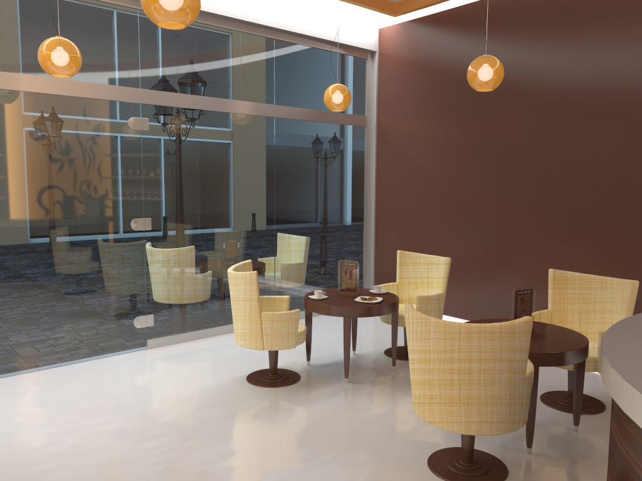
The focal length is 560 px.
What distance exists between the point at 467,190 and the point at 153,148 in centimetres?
356

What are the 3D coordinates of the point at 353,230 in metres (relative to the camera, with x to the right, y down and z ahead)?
(0.44, -0.13, 7.58)

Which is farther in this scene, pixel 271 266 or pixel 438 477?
pixel 271 266

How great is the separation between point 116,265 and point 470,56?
4537mm

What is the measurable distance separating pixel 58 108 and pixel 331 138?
10.9 ft

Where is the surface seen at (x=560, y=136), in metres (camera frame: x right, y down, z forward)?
(2.41, -1.05, 5.61)

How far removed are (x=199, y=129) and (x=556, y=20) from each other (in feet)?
12.5

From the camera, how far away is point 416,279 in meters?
5.89

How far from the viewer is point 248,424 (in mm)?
3983

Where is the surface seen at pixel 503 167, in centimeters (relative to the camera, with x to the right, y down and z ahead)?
(202, -81, 617)

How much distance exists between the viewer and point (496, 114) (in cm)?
620

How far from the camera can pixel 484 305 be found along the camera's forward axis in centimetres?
647

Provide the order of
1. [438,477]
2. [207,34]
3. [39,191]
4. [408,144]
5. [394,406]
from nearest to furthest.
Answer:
[438,477] < [394,406] < [39,191] < [207,34] < [408,144]

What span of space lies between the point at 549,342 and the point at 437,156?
3617mm

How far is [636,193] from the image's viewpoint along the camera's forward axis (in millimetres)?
4992

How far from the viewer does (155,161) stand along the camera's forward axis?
5.65 m

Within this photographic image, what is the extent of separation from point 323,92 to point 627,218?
378cm

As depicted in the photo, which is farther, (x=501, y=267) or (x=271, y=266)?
(x=271, y=266)

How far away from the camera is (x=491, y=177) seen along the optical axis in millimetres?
6292

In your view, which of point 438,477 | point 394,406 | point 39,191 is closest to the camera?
point 438,477

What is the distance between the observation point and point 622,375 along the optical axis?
5.96 ft

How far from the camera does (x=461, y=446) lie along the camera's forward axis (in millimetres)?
3388

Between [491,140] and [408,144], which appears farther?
[408,144]
